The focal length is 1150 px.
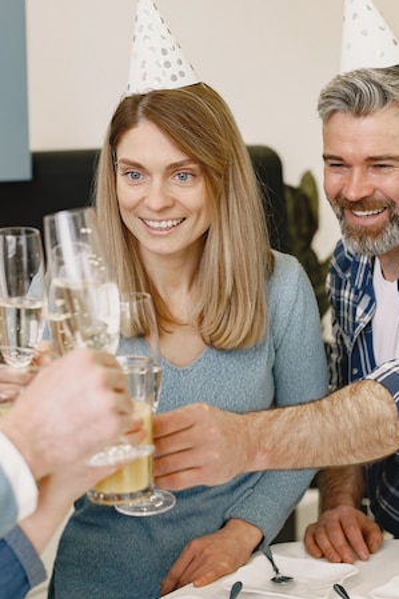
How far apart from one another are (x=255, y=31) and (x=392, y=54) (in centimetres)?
177

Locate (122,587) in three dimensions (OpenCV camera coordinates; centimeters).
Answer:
(-13, 49, 196)

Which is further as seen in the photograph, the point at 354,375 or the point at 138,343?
the point at 354,375

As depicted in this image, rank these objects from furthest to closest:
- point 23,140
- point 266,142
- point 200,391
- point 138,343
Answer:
point 266,142, point 23,140, point 200,391, point 138,343

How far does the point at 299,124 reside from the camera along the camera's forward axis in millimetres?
4154

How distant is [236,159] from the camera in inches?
82.6

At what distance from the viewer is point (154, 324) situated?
1.42 meters

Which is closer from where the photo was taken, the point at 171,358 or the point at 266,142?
the point at 171,358

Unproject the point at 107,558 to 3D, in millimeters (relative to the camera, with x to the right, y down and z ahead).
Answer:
(-157, 441, 1960)

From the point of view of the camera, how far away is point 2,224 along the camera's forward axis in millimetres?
3030

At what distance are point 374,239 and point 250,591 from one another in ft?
2.52

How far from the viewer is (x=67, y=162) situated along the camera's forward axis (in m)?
3.10

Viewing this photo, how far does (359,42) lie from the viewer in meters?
2.28

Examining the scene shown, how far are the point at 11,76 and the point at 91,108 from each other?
52 cm

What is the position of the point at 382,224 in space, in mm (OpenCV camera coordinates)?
(343, -140, 2153)

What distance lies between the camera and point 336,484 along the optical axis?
215cm

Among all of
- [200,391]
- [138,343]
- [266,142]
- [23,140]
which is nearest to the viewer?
[138,343]

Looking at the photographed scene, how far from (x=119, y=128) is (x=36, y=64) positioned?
4.04 feet

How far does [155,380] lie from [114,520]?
673mm

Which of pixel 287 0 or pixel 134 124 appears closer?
pixel 134 124

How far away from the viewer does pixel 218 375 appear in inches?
79.4

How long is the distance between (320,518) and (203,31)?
84.1 inches

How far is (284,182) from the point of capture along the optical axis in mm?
4055
